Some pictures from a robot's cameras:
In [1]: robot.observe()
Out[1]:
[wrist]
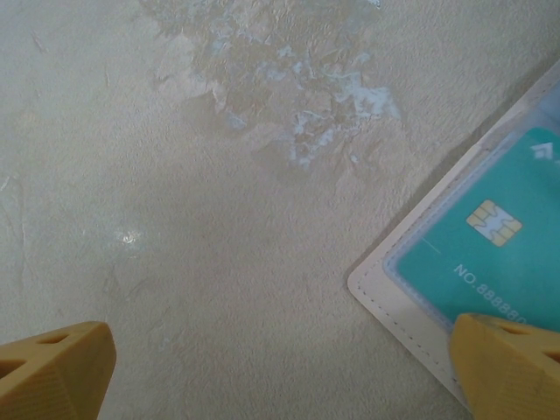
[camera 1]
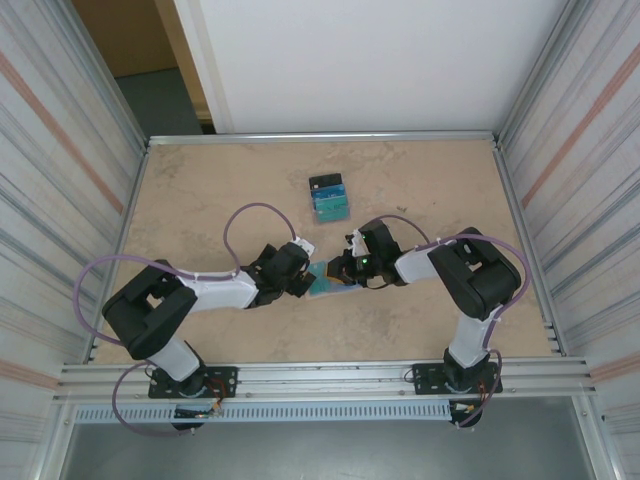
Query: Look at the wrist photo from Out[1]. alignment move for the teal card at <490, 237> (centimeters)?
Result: Right: 6.0 centimeters and up: 2.2 centimeters
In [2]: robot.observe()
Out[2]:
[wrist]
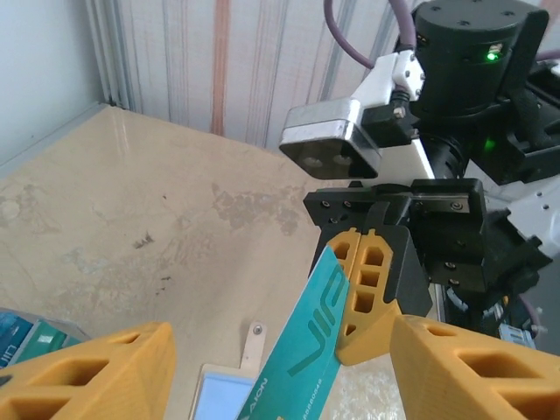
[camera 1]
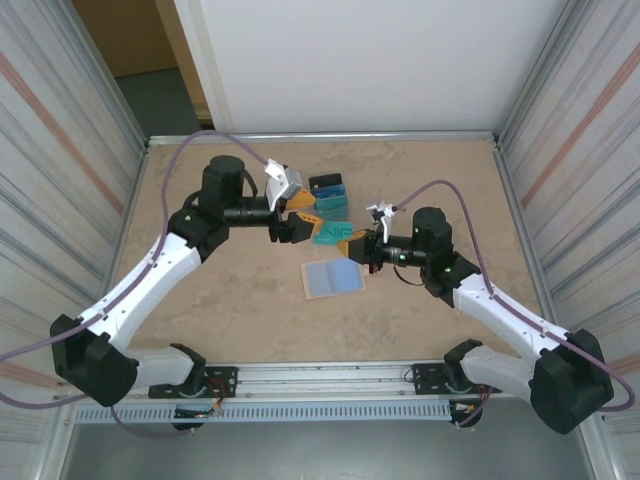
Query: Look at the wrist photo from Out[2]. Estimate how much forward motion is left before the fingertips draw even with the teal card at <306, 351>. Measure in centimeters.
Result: 3.4 centimeters
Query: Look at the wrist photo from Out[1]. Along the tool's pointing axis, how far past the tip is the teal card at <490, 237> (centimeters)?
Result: 1.4 centimeters
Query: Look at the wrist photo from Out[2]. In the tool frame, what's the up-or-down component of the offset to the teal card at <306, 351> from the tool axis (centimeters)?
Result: Down: 4.6 centimeters
